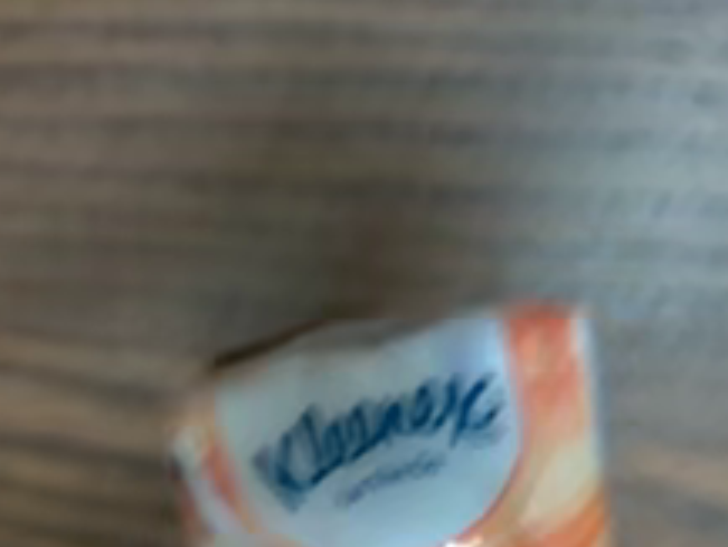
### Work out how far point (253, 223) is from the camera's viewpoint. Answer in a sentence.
The estimated depth of point (253, 223) from the camera is 15.4 cm.

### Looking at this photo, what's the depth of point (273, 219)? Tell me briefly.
The photo places point (273, 219) at a depth of 15.4 cm.

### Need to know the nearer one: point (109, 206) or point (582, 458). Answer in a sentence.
Out of point (109, 206) and point (582, 458), closest to the camera is point (582, 458).

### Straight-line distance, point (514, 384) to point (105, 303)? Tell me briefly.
Going straight from point (514, 384) to point (105, 303) covers 6.3 cm.

